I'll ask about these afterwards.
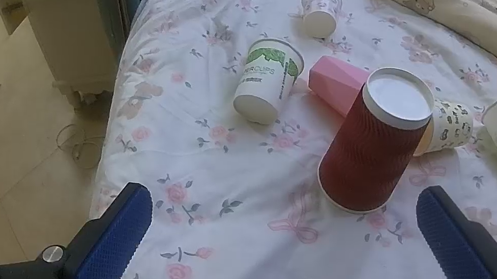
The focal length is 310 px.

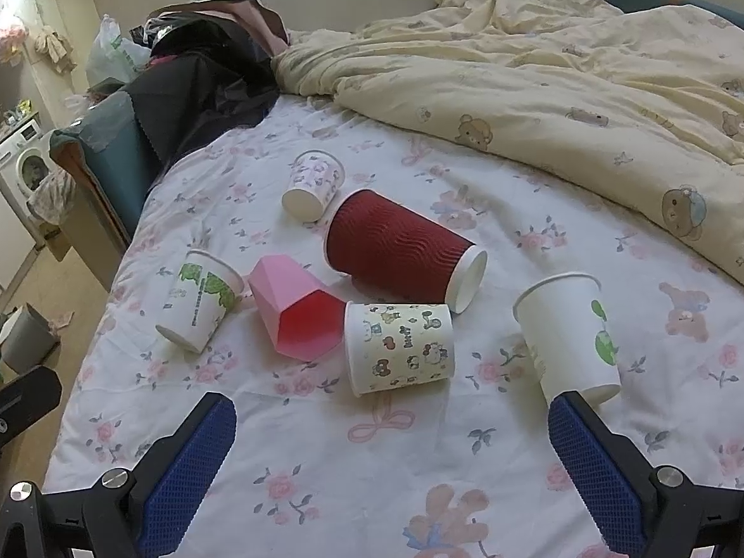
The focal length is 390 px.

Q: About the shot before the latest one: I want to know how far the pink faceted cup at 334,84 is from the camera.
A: Maybe 36.0 cm.
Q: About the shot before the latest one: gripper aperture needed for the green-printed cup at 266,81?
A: My estimate is 5.8 cm.
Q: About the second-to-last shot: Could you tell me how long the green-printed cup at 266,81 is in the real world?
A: 10.1 cm.
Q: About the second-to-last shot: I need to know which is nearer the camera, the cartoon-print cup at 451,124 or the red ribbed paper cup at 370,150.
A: That would be the red ribbed paper cup.
